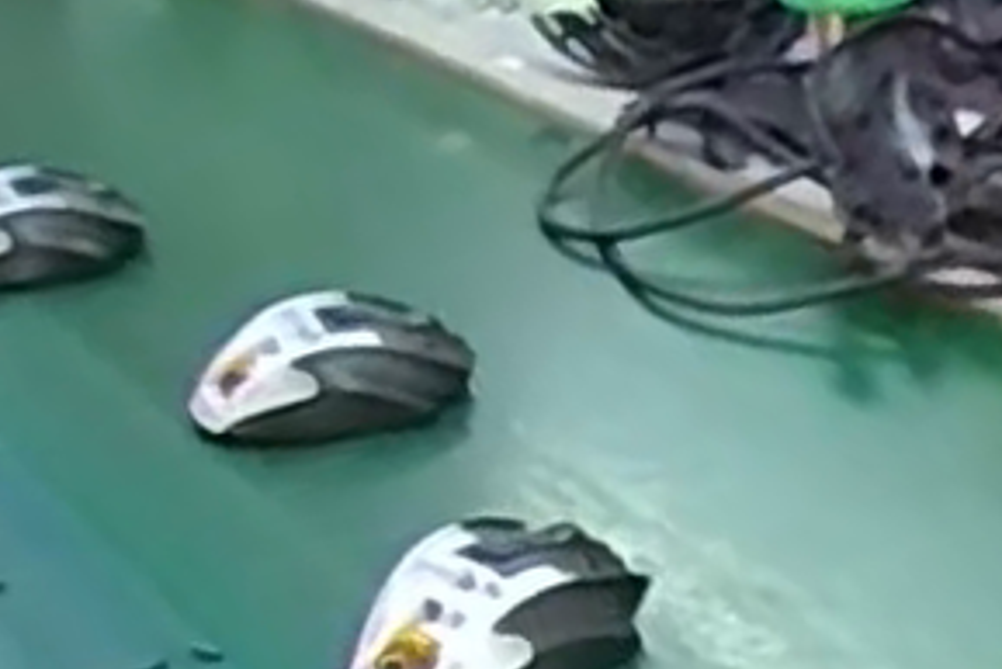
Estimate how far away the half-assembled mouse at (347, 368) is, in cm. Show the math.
Opposite edges: (188, 397), (474, 356)
Physical size ≈ 12.0 cm
Apparent size = √((474 - 188)² + (397 - 356)²) = 289 px
Focal length ≈ 2150 px
Distance from the camera = focal length · physical size / apparent size = 2150 · 12.0 / 289 = 89.3 cm
